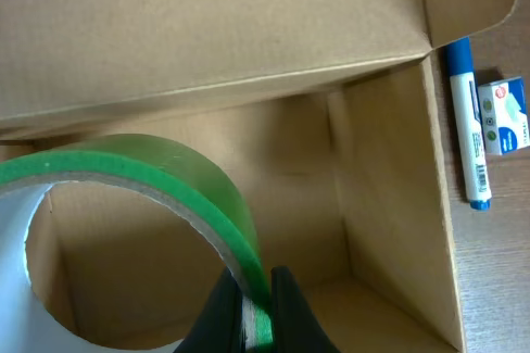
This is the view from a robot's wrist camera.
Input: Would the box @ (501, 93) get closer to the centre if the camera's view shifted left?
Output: no
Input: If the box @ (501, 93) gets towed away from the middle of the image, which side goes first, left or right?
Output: right
